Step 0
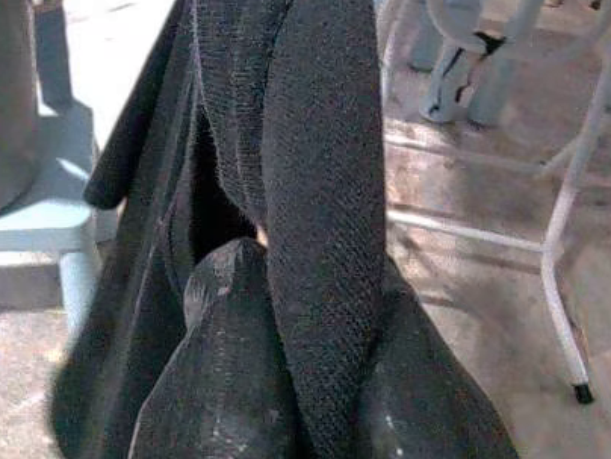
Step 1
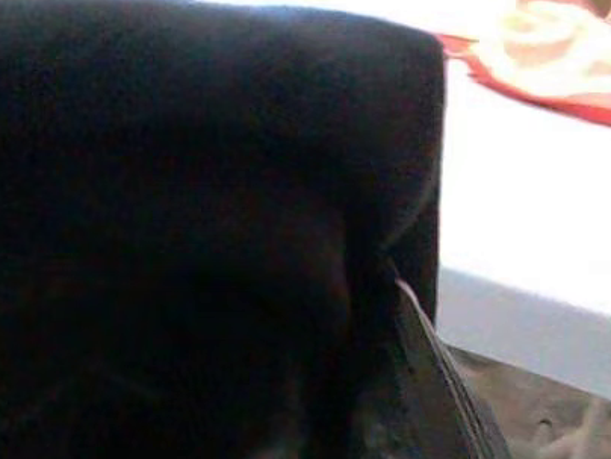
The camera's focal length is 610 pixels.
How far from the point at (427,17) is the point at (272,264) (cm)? 58.1 centimeters
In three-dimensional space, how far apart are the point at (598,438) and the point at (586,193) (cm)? 58.3 centimeters
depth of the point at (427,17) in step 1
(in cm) 59.4 centimeters
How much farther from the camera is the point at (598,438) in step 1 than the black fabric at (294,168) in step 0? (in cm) 74.3 centimeters
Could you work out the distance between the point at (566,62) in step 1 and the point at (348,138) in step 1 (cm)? 47.1 centimeters
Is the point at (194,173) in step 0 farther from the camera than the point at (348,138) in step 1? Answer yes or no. yes
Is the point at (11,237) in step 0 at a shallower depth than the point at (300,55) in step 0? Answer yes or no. no
